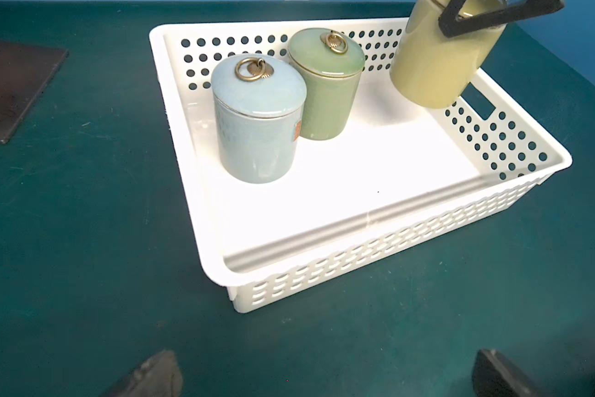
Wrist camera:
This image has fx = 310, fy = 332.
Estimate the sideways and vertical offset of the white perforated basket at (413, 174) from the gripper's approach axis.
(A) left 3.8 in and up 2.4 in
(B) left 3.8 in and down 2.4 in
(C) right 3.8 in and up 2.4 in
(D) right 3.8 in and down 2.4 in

D

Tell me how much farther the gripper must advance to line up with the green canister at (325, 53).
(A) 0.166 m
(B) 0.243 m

B

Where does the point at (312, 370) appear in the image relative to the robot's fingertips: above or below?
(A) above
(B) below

B

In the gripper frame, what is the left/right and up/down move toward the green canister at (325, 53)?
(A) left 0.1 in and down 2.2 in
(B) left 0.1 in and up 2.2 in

B

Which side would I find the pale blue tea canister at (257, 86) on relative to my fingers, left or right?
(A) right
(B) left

B

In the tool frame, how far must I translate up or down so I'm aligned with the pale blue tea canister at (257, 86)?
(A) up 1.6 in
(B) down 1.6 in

A

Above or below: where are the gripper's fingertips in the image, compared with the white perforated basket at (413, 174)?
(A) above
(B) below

B

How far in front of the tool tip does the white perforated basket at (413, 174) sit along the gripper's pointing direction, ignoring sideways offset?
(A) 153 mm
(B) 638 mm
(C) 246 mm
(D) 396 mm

C

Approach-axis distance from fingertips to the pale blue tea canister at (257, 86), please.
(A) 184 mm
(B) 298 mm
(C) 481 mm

A

